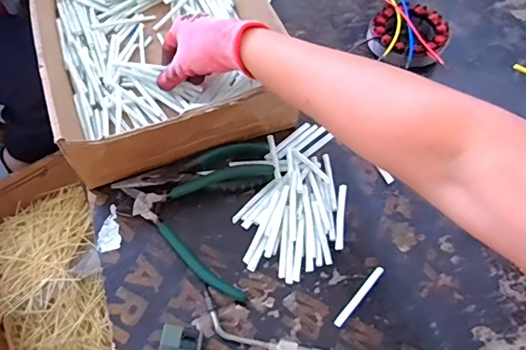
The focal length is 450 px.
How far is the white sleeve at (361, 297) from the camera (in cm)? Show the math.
Endpoints: (382, 267), (335, 326)
Physical size ≈ 6.5 cm
Apparent size = √((382 − 335)² + (326 − 267)²) = 75 px
Depth = focal length × physical size ÷ apparent size = 450 × 6.5 ÷ 75 = 39.0 cm
